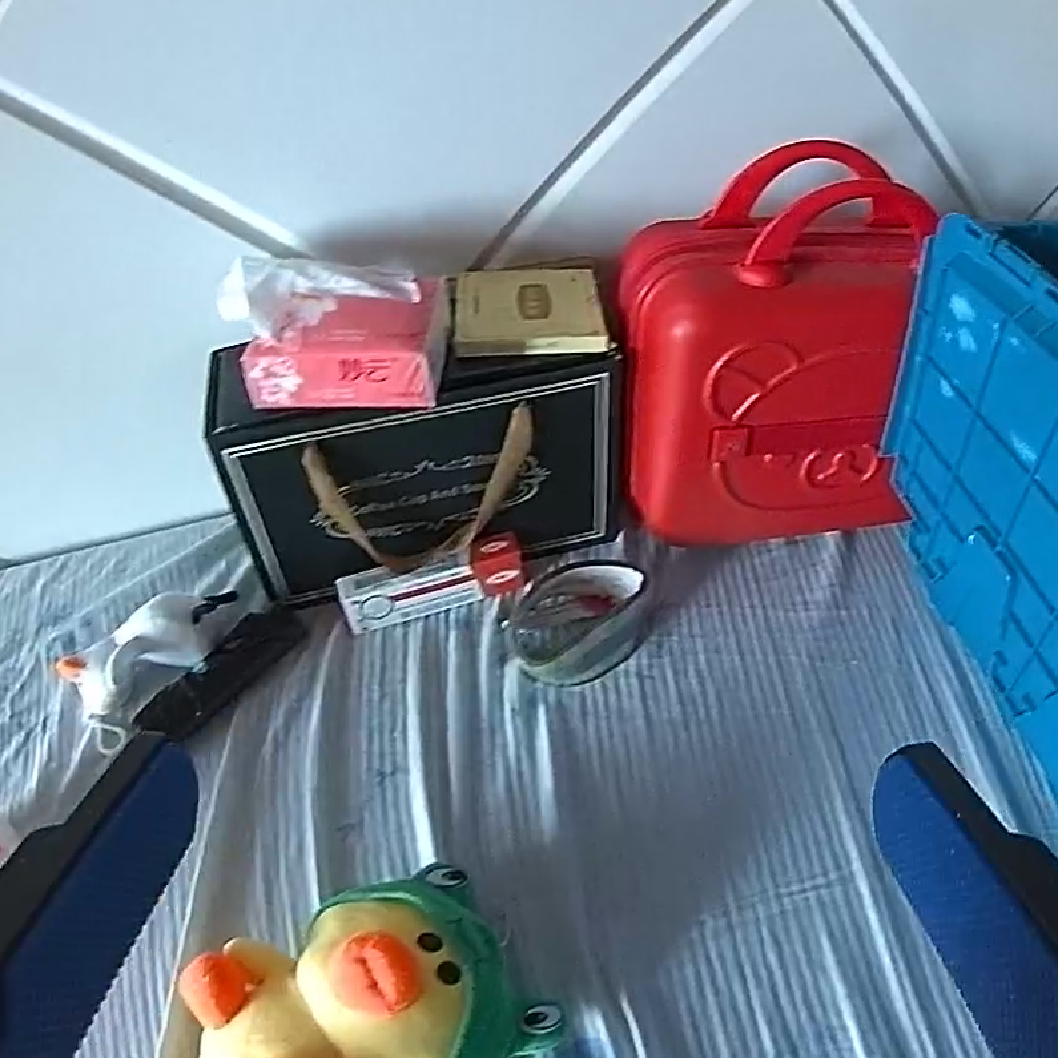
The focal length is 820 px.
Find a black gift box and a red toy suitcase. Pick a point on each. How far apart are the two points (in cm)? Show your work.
Black gift box: at (413, 475), depth ≈ 56.4 cm
Red toy suitcase: at (761, 330), depth ≈ 50.2 cm
Offset across the image ≈ 24.7 cm
Depth offset = 56.4 - 50.2 = 6.2 cm
Total distance = √(offset across the image² + depth offset²) = √(24.7² + 6.2²) = 25.5 cm
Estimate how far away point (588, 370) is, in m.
0.54
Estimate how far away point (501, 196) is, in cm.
59.2
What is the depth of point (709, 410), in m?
0.54
